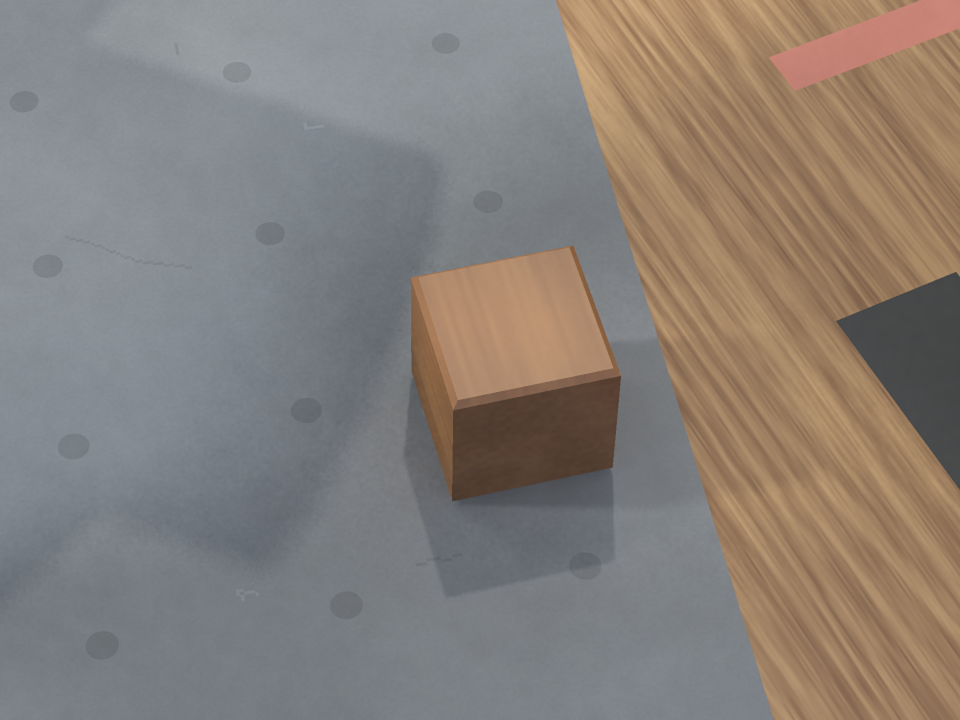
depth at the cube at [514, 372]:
22.3 inches
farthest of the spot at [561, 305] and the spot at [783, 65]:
The spot at [783, 65]
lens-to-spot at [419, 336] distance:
23.1 inches
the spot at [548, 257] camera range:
23.0 inches
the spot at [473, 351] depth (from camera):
22.4 inches
